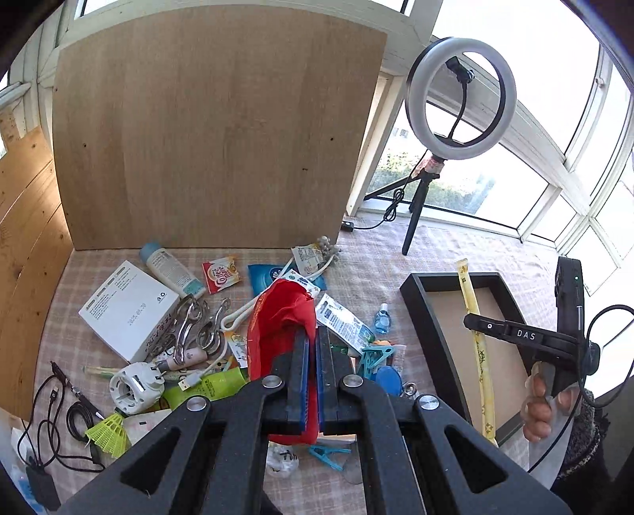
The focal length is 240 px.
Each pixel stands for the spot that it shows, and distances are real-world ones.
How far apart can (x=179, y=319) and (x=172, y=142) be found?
0.256m

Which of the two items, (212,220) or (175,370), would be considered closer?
(175,370)

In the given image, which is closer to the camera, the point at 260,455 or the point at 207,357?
the point at 260,455

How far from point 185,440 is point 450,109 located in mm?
609

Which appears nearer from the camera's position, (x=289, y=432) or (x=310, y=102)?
(x=289, y=432)

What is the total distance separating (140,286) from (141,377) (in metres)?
0.131

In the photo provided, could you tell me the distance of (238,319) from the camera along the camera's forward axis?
306mm

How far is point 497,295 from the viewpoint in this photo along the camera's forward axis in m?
0.503

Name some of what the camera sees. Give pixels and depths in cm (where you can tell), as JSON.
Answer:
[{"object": "red cloth pouch", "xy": [279, 313], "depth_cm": 12.5}, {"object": "black tray", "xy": [432, 337], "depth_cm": 35.8}, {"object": "straw pack", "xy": [478, 341], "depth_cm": 23.2}, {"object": "wood board", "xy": [214, 131], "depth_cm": 28.9}, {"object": "ring-light tripod", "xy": [420, 198]}]

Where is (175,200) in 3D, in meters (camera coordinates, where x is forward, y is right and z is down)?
(0.341, -0.225, -0.109)

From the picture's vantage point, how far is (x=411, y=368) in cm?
34.2

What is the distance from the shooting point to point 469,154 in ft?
1.148

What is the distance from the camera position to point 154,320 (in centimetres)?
25.4

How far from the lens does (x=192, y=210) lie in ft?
1.173

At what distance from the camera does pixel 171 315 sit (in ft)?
0.922

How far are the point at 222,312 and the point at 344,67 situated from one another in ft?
1.247

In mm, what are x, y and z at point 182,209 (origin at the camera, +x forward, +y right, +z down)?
(354, -216, -95)

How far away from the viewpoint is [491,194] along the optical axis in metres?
0.573
